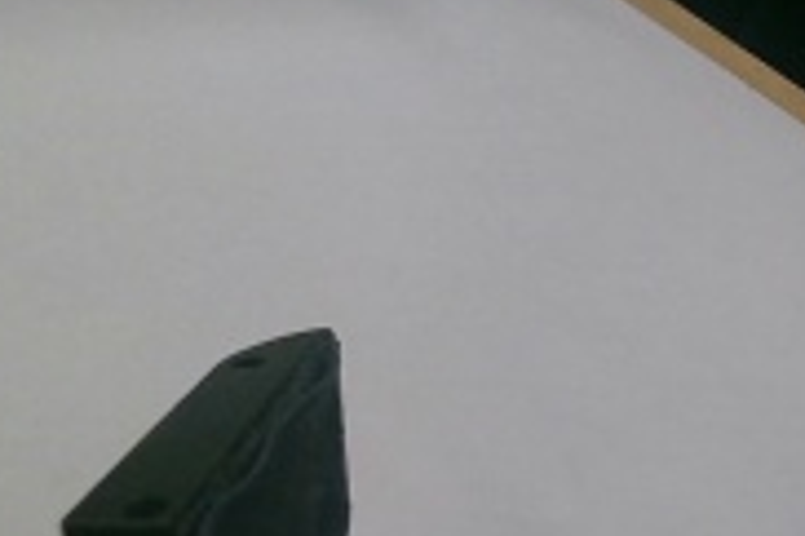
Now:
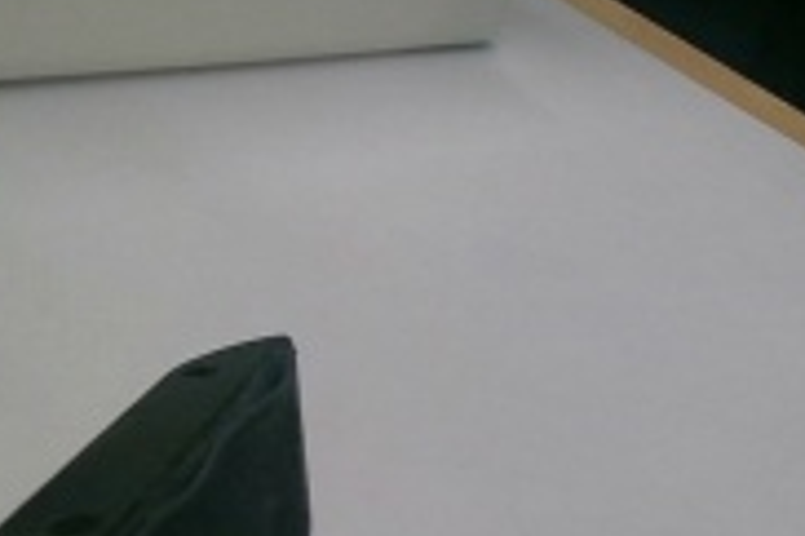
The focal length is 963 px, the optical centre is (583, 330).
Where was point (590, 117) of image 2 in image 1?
[508, 27]
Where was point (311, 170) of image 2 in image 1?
[197, 64]
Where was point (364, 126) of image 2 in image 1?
[260, 20]
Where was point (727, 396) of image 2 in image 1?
[640, 325]
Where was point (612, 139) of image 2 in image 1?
[531, 52]
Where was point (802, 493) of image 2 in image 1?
[714, 428]
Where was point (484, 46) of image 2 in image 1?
out of view
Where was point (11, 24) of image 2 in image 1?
out of view
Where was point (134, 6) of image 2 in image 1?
out of view
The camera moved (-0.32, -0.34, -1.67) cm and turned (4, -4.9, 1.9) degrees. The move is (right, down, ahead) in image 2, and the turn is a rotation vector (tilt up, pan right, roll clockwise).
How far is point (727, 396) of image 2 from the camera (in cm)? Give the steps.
Match in image 1: (640, 325)
Lens distortion: small
With the camera's turn undone = (640, 325) rotated by (-4, 4.9, -1.9) degrees = (724, 389)
Parallax in y = 389 - 396 = -7 px, too small to triangulate
Depth ≈ 29.8 cm
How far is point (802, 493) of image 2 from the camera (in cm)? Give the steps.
Match in image 1: (714, 428)
Lens distortion: small
With the camera's turn undone = (714, 428) rotated by (-4, 4.9, -1.9) degrees = (805, 493)
Parallax in x = 805 - 802 = 3 px, too small to triangulate
Depth ≈ 27.2 cm
